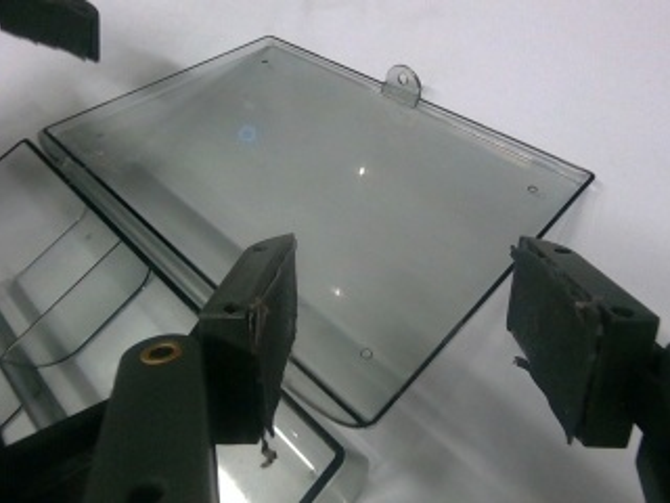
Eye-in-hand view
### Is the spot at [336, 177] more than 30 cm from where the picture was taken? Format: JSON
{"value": false}

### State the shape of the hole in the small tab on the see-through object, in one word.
round

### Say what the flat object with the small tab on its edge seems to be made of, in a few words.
clear plastic

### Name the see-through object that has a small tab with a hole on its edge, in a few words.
clear plastic lid or cover

